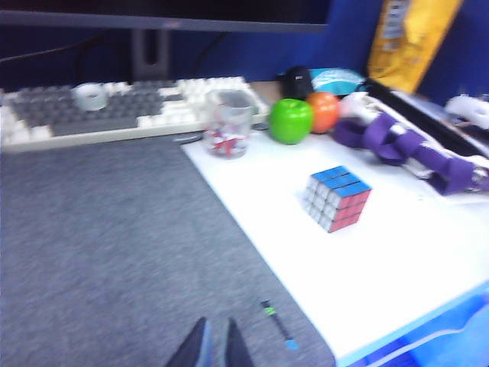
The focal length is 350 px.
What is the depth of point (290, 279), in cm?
37.4
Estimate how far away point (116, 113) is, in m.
0.550
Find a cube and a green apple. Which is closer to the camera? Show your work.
Cube: pixel (335, 195), depth: about 42.2 cm
Green apple: pixel (291, 116), depth: about 59.9 cm
Compare the depths: 42.2 < 59.9
Closer to the camera: cube
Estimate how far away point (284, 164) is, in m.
0.575
